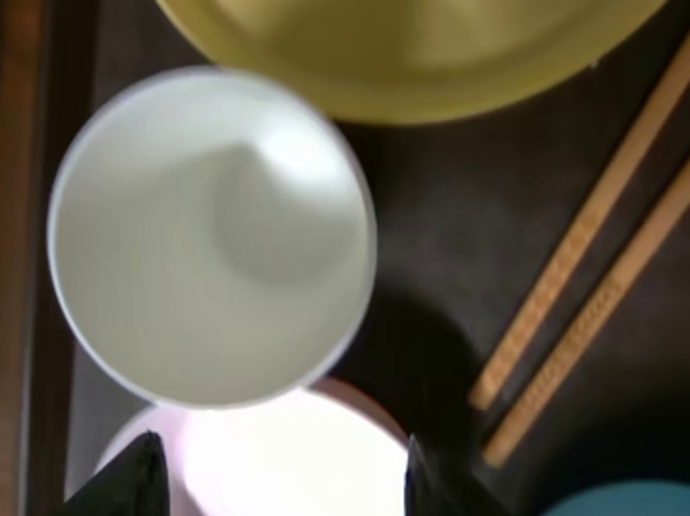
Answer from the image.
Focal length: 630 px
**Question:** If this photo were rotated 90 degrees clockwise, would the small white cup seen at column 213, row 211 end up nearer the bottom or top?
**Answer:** top

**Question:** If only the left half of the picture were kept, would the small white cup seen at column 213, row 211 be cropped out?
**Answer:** no

